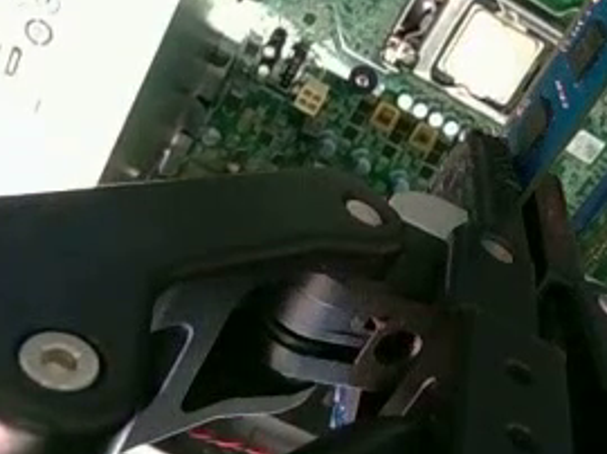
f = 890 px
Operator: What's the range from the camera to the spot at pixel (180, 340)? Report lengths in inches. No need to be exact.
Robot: 4 inches
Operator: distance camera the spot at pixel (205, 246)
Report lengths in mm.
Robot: 99 millimeters
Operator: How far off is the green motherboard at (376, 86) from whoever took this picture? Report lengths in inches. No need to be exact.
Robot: 14 inches
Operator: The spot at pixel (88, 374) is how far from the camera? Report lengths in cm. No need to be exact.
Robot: 8 centimeters
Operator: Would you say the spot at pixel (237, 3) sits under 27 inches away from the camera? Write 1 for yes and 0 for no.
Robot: 1
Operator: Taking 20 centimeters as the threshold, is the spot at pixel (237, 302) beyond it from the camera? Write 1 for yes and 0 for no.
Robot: 0
